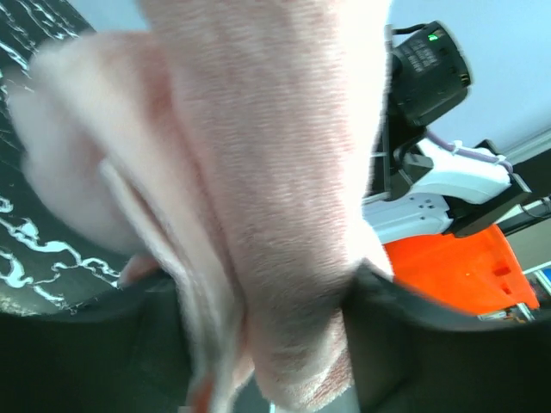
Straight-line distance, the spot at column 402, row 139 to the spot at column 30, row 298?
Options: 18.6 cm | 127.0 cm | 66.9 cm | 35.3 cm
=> 35.3 cm
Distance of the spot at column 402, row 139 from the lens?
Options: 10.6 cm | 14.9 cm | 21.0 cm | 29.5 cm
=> 29.5 cm
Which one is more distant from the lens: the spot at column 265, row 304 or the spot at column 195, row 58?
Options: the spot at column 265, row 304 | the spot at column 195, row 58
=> the spot at column 265, row 304
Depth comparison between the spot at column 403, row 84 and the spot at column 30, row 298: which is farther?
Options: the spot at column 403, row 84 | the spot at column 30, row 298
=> the spot at column 30, row 298
